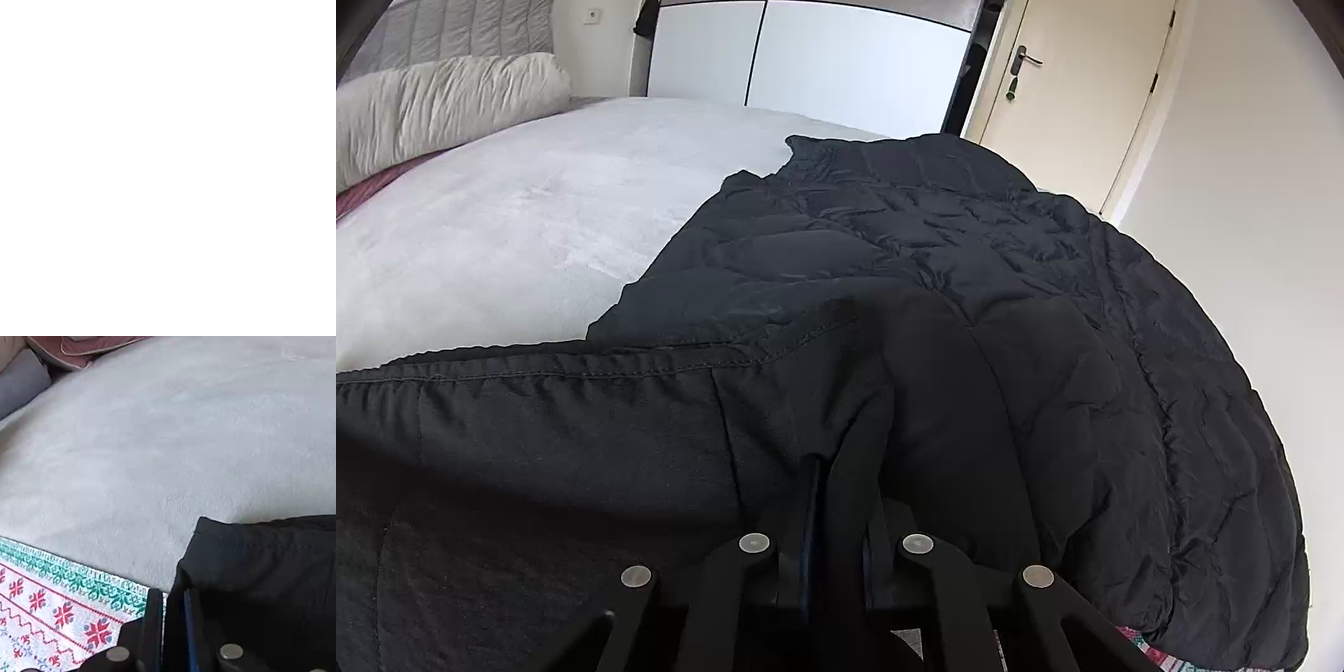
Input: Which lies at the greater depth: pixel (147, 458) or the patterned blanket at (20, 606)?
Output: pixel (147, 458)
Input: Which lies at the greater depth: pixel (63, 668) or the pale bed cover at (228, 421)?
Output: pale bed cover at (228, 421)
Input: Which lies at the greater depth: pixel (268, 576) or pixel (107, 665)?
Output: pixel (268, 576)
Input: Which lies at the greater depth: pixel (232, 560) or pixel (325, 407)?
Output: pixel (325, 407)
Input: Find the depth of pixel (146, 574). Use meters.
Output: 0.156
